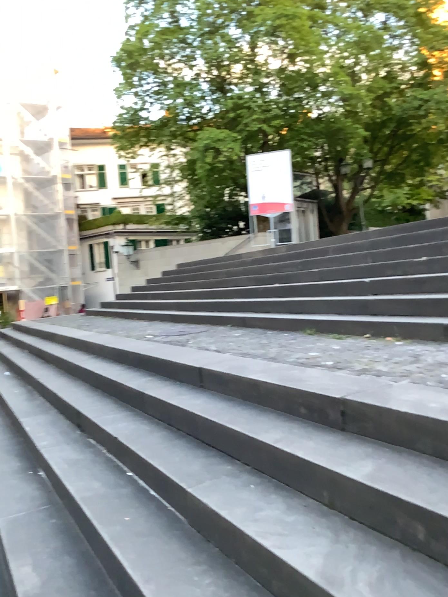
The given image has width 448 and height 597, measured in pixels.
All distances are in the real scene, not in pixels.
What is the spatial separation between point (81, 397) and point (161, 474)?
2.05 metres

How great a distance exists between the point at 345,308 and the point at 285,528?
325cm

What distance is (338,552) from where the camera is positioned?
1.51 meters

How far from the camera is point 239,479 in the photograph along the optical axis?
2.14 meters

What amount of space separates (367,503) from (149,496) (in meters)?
1.15

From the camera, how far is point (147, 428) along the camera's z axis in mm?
3041

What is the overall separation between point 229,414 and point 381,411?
3.03ft

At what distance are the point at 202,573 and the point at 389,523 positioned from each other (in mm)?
648

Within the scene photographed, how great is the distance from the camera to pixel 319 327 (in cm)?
454

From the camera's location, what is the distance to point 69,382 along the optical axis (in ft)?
15.8

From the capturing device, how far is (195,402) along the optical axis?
3.06m

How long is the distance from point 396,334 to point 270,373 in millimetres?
1449

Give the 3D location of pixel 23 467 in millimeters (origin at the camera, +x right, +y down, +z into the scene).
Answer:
(-1351, 1142, 3474)

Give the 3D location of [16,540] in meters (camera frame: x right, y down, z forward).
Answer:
(-0.98, 1.15, 2.45)

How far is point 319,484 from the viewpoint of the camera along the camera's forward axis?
1.85 meters

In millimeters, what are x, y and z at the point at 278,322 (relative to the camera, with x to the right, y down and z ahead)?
(523, 234, 4956)

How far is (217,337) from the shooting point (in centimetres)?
469

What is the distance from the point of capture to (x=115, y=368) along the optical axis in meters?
4.45
